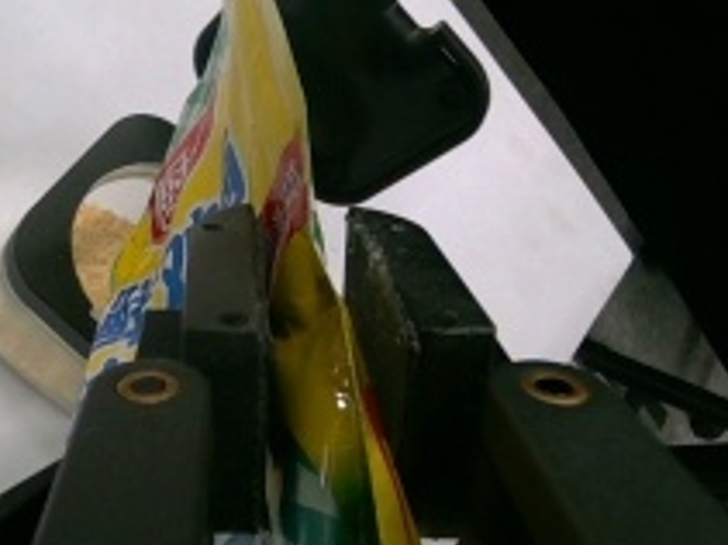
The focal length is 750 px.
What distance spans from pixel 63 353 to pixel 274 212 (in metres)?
0.176

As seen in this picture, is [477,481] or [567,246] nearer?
[477,481]

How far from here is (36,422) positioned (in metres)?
0.259

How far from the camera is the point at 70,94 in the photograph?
0.299 m

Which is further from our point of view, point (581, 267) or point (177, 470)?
point (581, 267)

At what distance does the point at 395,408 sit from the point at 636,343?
5.353 ft

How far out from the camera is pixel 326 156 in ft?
0.769

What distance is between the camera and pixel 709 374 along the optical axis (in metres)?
1.729

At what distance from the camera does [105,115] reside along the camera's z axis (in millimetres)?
307

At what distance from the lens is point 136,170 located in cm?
22.3

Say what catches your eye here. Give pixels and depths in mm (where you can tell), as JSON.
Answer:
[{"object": "container", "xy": [84, 253], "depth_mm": 212}, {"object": "bag", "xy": [250, 108]}]

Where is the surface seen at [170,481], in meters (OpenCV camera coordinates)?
(-0.016, 0.017, 0.060)

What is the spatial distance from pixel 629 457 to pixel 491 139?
40.4cm

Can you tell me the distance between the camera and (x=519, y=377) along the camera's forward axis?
80 millimetres

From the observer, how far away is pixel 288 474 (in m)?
0.092

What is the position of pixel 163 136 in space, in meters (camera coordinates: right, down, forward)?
(-0.062, -0.043, 0.227)

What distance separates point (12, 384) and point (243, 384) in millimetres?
213

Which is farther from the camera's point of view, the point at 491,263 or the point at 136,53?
the point at 491,263
